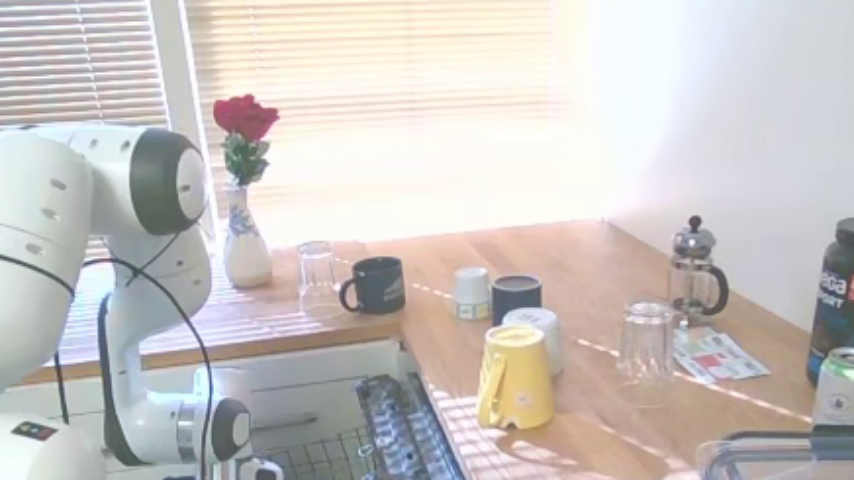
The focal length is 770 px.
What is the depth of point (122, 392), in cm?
98.3
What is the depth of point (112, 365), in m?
0.96
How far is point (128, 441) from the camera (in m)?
1.00
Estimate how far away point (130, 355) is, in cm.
96.7
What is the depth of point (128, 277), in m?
0.87
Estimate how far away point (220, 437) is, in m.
1.01
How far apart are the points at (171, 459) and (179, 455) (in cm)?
1.6
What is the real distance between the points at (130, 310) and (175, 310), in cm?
5.4
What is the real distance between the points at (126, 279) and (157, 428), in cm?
22.2
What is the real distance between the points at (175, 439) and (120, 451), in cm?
7.6
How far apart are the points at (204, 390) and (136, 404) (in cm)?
8.8
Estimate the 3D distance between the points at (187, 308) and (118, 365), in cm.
13.7
